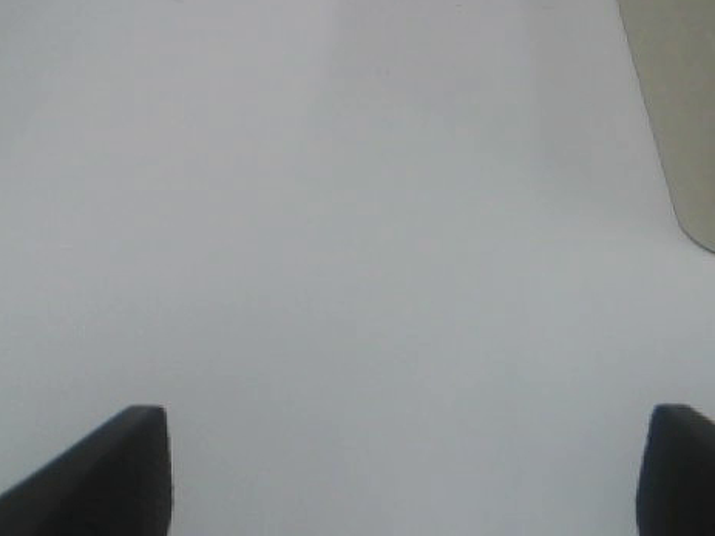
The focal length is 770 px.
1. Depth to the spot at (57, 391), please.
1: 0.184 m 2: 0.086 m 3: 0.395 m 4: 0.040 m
3
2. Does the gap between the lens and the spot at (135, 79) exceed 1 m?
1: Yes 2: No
2
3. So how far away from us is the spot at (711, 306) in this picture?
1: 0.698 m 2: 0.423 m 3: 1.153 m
2
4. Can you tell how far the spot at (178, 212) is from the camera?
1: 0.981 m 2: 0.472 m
2
